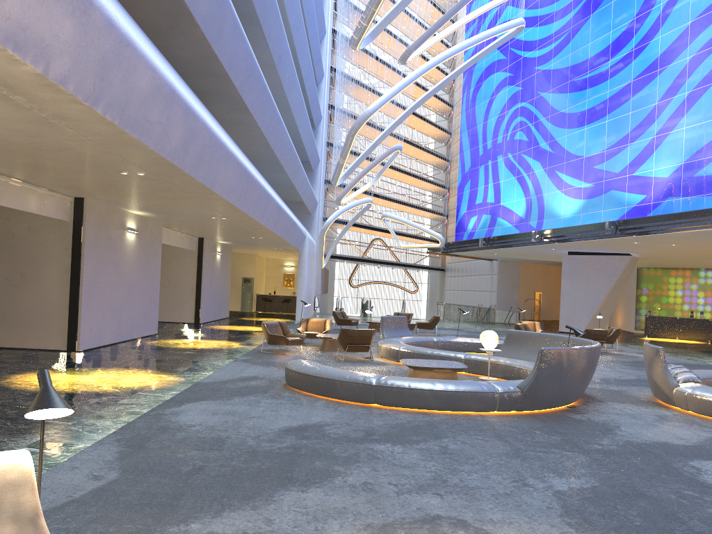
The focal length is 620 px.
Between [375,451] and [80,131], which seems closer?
[375,451]

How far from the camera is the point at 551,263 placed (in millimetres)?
45865

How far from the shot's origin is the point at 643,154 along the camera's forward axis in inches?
950

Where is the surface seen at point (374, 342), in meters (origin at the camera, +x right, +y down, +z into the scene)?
(0.59, 1.75, 19.81)

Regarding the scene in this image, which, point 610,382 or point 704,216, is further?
point 704,216

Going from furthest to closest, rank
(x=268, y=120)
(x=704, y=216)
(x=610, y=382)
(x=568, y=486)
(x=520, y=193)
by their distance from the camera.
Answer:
(x=520, y=193) > (x=704, y=216) > (x=268, y=120) > (x=610, y=382) > (x=568, y=486)

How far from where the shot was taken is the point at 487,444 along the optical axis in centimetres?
702

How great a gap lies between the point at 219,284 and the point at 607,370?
690 inches

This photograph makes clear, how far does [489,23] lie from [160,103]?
109 ft

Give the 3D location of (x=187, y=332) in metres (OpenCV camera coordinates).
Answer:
(-5.59, 1.46, 20.42)

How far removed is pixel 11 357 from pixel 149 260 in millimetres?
6162

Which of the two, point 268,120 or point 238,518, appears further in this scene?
point 268,120

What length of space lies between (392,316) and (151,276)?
727 centimetres

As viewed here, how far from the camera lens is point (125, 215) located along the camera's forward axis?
16.0 metres

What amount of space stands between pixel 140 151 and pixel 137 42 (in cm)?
203

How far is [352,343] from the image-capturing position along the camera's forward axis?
47.6 ft

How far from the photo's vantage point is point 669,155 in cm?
2287

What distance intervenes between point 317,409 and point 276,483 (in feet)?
10.8

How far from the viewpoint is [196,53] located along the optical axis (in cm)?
1362

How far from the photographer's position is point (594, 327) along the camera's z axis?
30.6 metres

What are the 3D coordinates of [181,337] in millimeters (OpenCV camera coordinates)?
(-5191, 1476, 18365)

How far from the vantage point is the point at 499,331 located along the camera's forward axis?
29362 mm

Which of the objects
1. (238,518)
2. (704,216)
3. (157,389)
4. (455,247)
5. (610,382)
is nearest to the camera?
(238,518)
